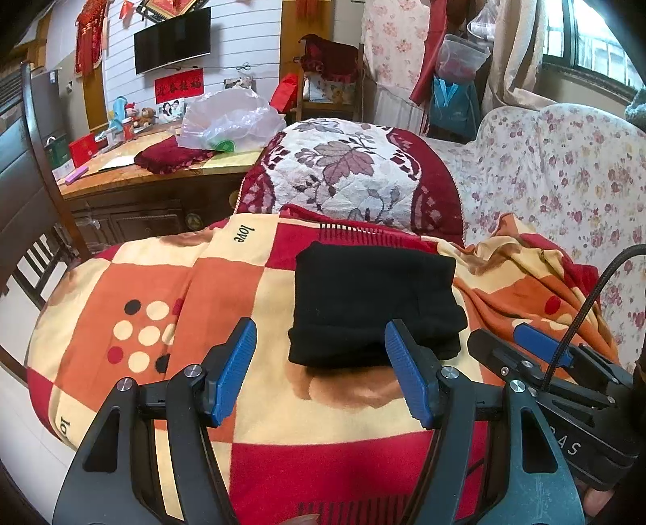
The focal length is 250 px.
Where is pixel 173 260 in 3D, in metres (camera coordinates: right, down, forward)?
(-0.246, -0.005, 0.365)

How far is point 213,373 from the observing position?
76 millimetres

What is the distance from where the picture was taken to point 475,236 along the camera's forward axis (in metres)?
0.514

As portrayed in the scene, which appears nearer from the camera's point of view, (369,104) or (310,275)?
(310,275)

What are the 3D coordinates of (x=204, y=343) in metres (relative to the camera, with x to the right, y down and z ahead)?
(-0.134, 0.092, 0.256)

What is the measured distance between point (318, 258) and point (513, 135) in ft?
2.300

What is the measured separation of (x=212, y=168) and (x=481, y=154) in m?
0.850

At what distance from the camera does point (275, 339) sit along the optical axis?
0.285m

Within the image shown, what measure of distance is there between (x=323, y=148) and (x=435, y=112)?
0.675m

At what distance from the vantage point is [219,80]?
145.5cm

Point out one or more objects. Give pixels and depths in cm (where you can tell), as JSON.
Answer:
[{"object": "wooden table", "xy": [120, 178], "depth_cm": 63.6}, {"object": "clear plastic bag", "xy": [229, 117]}, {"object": "quilted cushion", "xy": [343, 170], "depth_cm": 50.6}, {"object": "pants", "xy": [376, 303], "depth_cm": 26.3}, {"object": "floral sofa cover", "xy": [557, 170]}]

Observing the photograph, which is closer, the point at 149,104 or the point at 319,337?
the point at 319,337

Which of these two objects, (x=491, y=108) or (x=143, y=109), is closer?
(x=491, y=108)

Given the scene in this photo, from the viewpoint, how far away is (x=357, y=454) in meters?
0.191

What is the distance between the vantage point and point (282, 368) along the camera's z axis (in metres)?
0.260

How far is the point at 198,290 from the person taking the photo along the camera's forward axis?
306mm

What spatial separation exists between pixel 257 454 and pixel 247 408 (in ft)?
0.173

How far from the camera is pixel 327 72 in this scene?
104.8 cm
